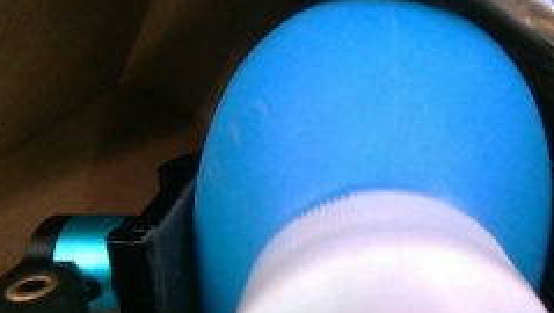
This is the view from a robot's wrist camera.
What's the camera's distance to the point at (63, 45) in mm? Return JSON. -> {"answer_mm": 146}
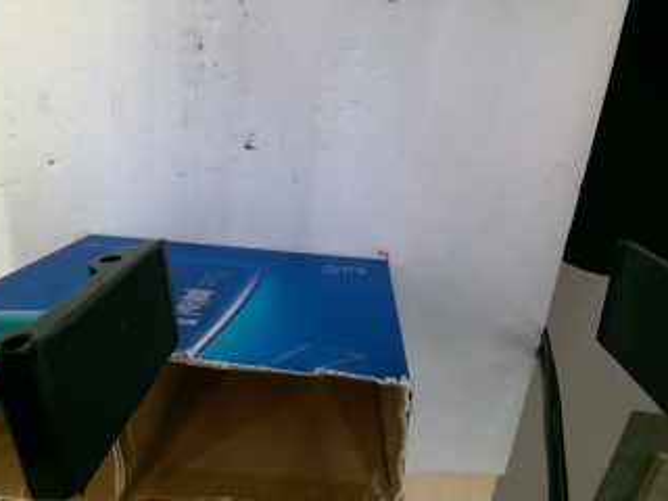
What's the camera's distance to the point at (399, 293) in mm? Return JSON. -> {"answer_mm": 375}
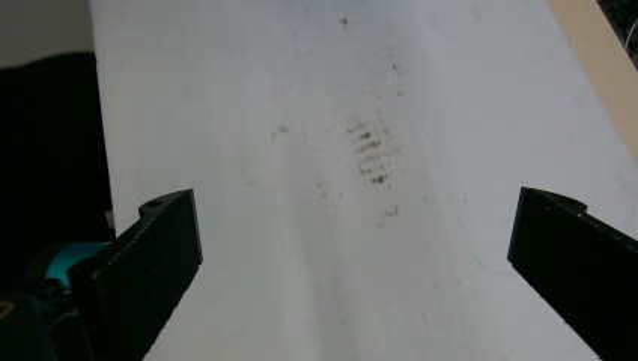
What's the camera's distance to the point at (423, 32) in mm? Return JSON. -> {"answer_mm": 355}
